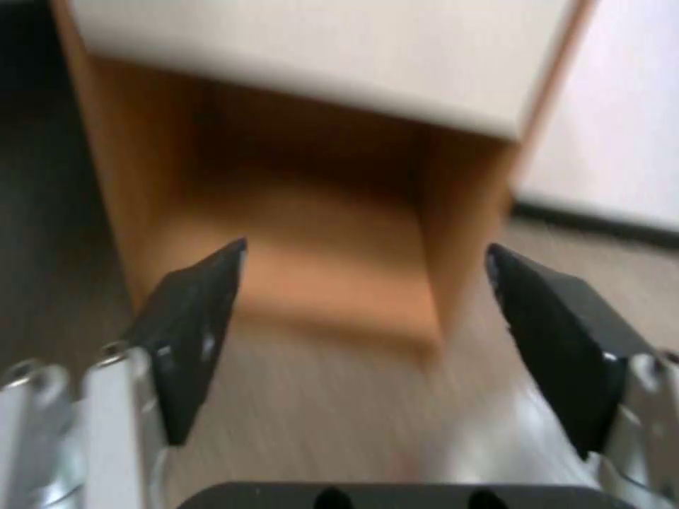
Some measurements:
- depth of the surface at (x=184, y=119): 49.9 centimetres
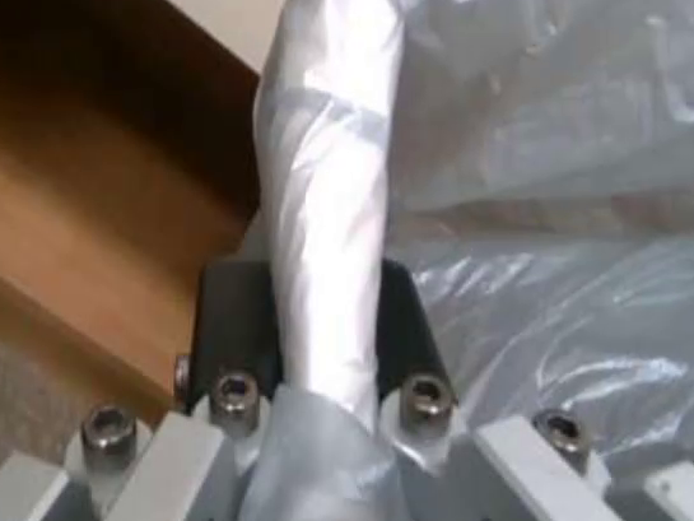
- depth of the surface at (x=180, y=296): 52.3 centimetres
